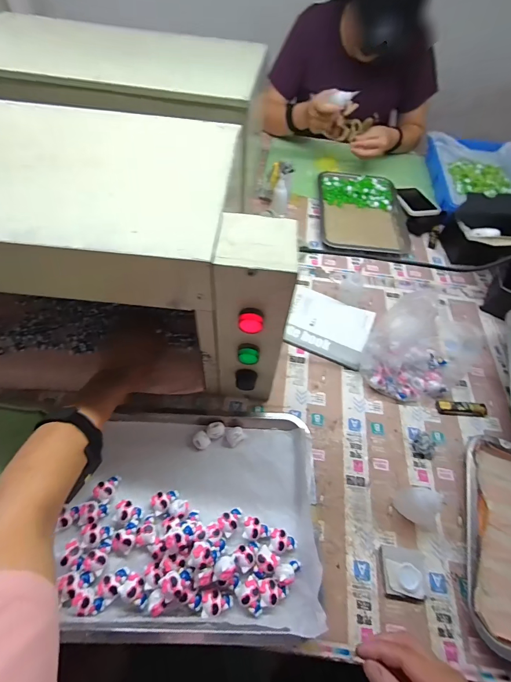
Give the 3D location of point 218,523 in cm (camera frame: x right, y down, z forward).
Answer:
(-4.7, 22.9, 40.9)

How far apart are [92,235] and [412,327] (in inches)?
19.33

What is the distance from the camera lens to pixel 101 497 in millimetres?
412

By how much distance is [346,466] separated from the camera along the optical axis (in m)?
0.477

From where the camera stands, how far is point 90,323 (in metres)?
0.562

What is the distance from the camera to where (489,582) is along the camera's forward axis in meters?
0.402

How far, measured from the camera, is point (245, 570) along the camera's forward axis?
15.06 inches

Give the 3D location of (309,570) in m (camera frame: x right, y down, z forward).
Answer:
(0.063, 0.269, 0.384)

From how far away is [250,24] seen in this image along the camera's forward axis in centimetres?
160.6

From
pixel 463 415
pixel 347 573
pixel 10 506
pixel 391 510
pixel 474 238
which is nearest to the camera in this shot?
pixel 10 506

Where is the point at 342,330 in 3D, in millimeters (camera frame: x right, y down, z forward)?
(162, -20, 610)

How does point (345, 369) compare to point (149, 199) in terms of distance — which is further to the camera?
point (345, 369)

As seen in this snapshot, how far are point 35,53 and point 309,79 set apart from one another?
2.197ft

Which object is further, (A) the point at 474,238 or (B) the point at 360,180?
(B) the point at 360,180

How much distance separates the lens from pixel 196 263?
304mm

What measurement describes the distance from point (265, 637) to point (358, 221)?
807mm

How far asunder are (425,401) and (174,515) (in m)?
0.418

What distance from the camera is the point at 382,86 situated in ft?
2.766

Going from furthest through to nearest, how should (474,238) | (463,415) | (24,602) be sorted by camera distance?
(474,238)
(463,415)
(24,602)

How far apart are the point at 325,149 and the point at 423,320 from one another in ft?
2.348

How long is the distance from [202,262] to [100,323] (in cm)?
34.2

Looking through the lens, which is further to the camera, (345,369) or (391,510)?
(345,369)

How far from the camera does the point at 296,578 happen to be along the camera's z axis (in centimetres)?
38.8
